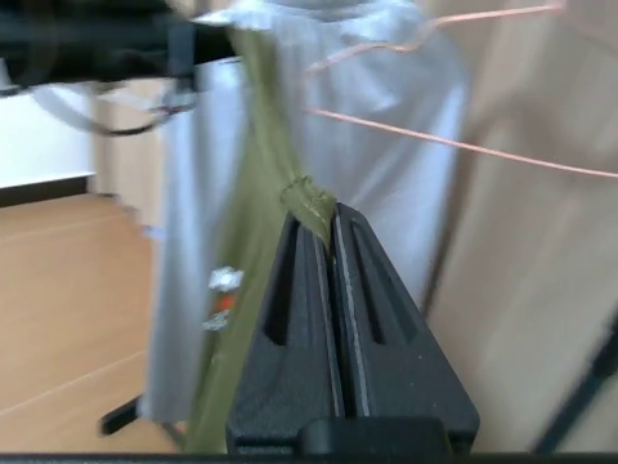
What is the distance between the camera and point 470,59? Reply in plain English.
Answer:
Point 470,59 is at a depth of 67 centimeters.
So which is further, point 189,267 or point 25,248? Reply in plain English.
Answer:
Out of point 189,267 and point 25,248, the one further from the camera is point 25,248.
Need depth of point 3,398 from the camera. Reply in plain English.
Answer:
From where the picture was taken, point 3,398 is about 104 centimeters away.
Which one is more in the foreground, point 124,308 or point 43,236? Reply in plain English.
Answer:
Checking point 124,308 against point 43,236, the one with less depth is point 124,308.
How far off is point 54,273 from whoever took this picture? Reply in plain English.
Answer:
The depth of point 54,273 is 145 centimeters.
